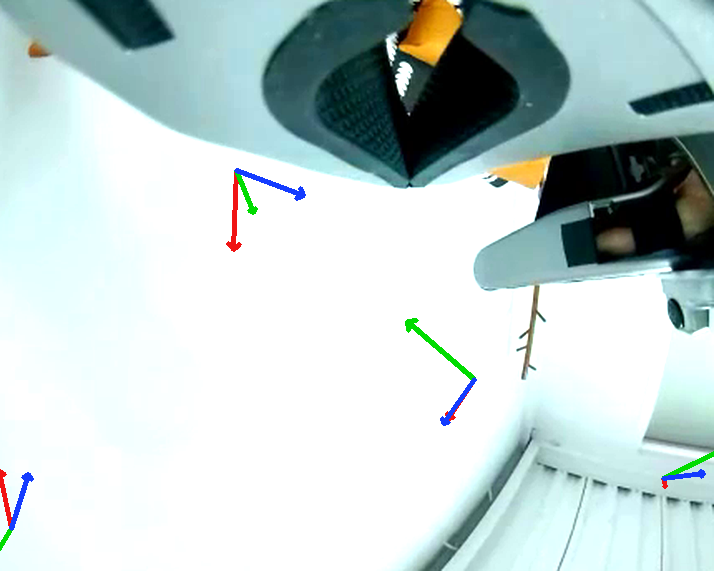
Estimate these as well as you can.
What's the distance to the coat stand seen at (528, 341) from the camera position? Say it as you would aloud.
One hundred twenty-four centimetres.

